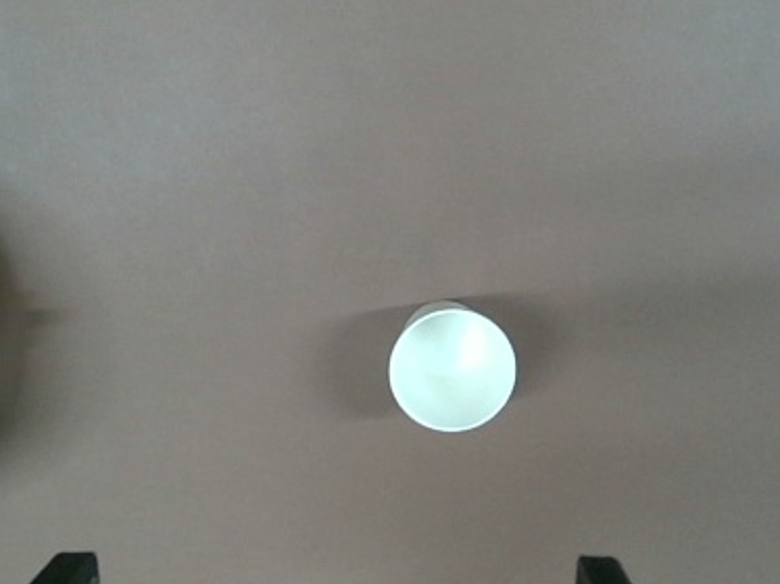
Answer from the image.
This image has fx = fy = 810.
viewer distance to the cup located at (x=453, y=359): 50.3 centimetres.
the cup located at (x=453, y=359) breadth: 7.7 centimetres.
